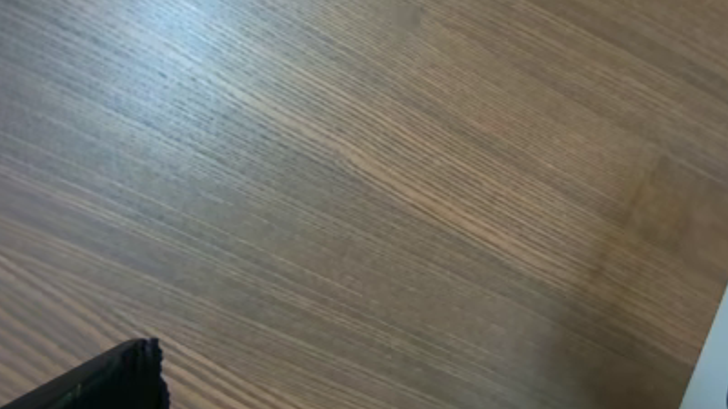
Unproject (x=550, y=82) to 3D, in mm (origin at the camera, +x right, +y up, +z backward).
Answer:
(108, 71, -328)

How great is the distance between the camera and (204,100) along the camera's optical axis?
32.7cm

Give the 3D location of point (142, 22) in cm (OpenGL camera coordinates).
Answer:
(-11.6, 9.7, -32.7)

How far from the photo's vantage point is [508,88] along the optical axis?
1.076ft

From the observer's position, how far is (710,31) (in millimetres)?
328

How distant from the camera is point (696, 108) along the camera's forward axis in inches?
12.94

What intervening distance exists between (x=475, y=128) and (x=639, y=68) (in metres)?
0.107

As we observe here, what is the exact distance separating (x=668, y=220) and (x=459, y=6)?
176 millimetres

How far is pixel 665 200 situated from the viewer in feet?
1.080

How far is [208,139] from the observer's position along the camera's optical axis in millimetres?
327

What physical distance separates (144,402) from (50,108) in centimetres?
27.3

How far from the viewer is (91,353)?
12.91 inches

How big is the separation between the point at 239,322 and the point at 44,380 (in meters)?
0.098

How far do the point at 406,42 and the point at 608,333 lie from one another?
20.3 centimetres

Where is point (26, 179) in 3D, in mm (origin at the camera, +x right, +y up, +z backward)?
(-170, 14, -327)

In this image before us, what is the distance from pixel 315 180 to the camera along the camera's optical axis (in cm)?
32.8

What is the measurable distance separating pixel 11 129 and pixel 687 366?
39.1cm

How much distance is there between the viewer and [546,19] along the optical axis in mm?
328
